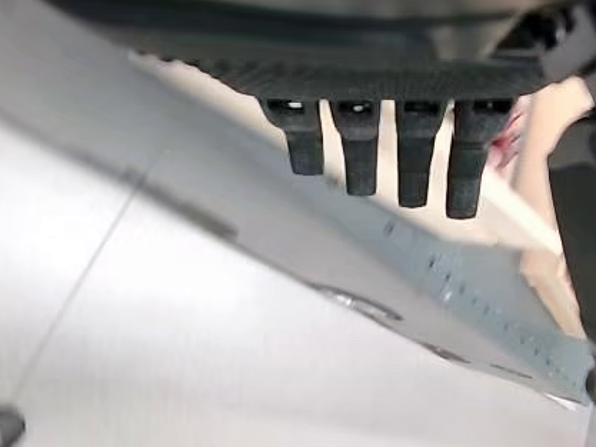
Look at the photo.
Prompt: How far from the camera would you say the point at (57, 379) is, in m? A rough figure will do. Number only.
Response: 0.63

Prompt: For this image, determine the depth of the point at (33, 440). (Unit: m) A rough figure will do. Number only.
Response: 0.61

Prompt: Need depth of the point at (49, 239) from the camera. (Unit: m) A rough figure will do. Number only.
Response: 0.61

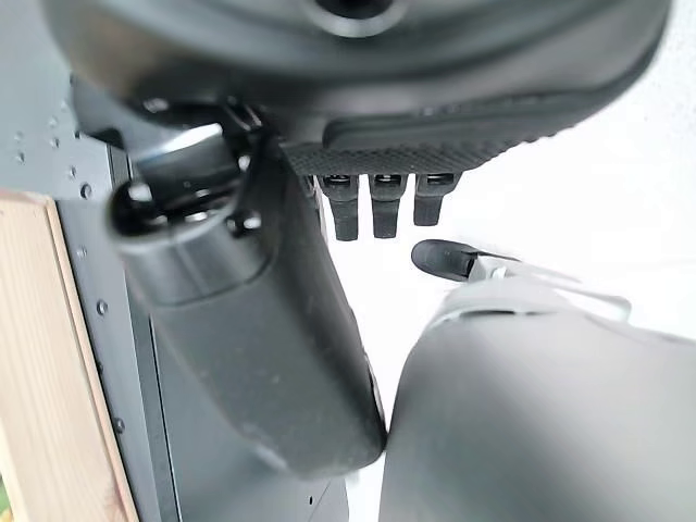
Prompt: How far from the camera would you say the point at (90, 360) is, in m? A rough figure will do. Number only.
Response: 0.26

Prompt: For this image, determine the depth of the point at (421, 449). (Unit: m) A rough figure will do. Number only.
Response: 0.09

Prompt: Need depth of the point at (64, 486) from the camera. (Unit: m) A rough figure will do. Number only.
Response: 0.24

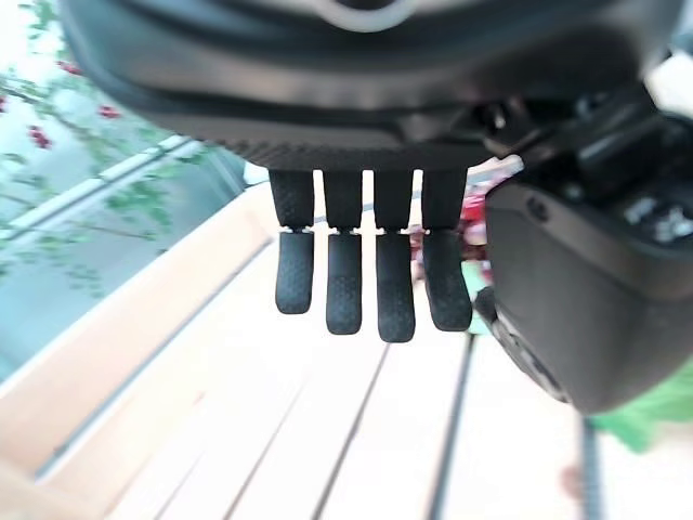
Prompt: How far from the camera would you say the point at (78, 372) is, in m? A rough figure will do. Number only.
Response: 0.31

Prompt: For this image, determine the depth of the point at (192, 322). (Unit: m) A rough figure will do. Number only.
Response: 0.37

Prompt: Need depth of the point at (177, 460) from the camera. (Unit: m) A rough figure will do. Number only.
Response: 0.24

